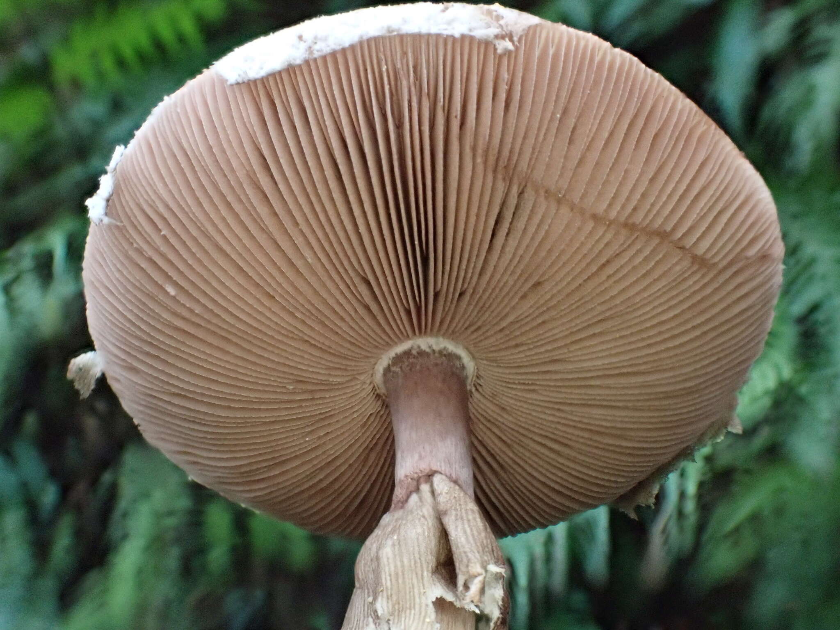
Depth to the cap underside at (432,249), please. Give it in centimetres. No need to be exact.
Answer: Somewhere near 17 cm.
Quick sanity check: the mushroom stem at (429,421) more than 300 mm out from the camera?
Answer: No
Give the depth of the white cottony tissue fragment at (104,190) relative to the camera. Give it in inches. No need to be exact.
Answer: Its depth is about 6 in.
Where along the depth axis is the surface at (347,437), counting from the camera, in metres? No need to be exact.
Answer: 0.21 m or so.
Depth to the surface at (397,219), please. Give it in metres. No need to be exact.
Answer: The camera is 0.17 m from the surface at (397,219).
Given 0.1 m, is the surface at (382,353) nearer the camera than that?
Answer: No
